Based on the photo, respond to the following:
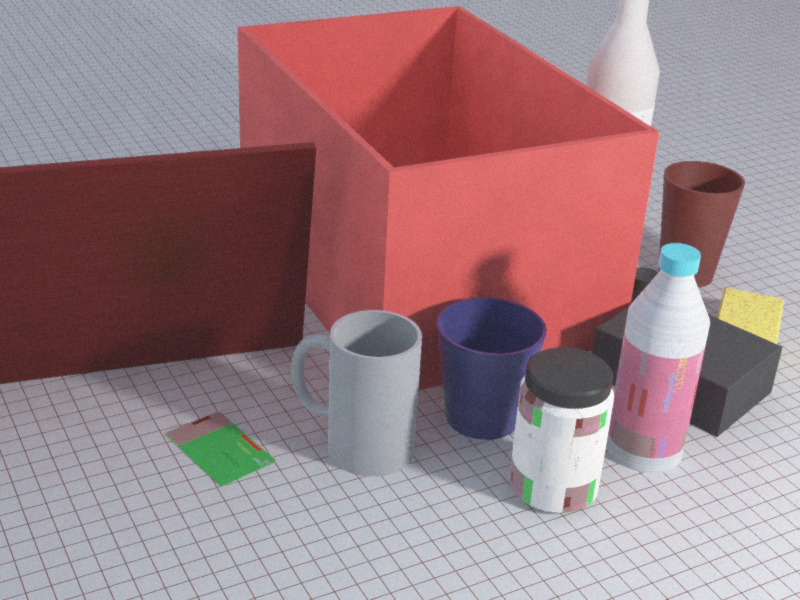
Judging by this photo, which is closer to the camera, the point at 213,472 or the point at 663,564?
the point at 663,564

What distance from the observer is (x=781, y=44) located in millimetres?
1993

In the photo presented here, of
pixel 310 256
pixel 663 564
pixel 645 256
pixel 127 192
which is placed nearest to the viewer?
pixel 663 564

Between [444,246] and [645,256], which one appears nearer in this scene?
[444,246]

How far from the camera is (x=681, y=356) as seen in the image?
0.939m

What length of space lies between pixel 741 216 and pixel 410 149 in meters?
0.399

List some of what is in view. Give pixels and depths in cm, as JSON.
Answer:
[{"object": "jar", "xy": [561, 429], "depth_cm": 89.9}, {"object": "bottle", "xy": [659, 366], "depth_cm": 94.4}]

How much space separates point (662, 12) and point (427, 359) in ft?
4.145

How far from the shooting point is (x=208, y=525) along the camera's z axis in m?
0.916

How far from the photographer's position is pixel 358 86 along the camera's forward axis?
1.336 m

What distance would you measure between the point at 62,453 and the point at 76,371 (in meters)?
0.113

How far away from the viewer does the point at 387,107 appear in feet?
4.480

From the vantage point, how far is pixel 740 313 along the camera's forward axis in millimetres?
1156

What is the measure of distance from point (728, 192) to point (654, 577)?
46.6 cm

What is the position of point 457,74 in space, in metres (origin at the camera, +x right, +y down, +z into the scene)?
(0.065, -0.256, 1.370)

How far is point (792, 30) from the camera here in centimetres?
206.2

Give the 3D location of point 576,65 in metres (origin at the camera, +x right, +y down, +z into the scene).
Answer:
(0.271, -0.361, 1.855)

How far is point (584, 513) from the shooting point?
3.112 feet
